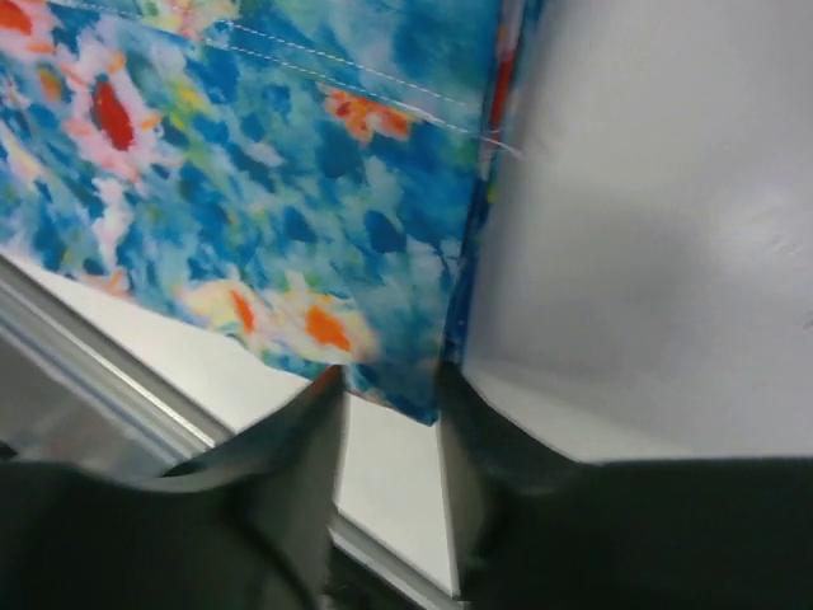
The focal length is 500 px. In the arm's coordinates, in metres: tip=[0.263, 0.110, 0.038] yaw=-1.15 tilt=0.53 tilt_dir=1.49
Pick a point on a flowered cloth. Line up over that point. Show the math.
Flowered cloth: pixel (263, 170)
Spot straight below the gripper: (394, 369)
Offset right in the picture ~ -0.036 m
Offset up in the picture ~ 0.056 m
Picture right, in the arm's axes = (cos(yaw), sin(yaw)) = (cos(-1.15), sin(-1.15)) = (0.408, -0.913)
Picture up, in the arm's axes = (-sin(yaw), cos(yaw)) = (0.913, 0.408)
Move = offset right * picture right + offset up * picture up = -0.036 * (0.408, -0.913) + 0.056 * (0.913, 0.408) = (0.036, 0.056) m
Goal = tip + move = (0.263, 0.110) + (0.036, 0.056) = (0.299, 0.166) m
Length of the move = sqrt(0.036**2 + 0.056**2) = 0.067 m
Already lined up (within 0.02 m)? 0.067 >= 0.02, so no
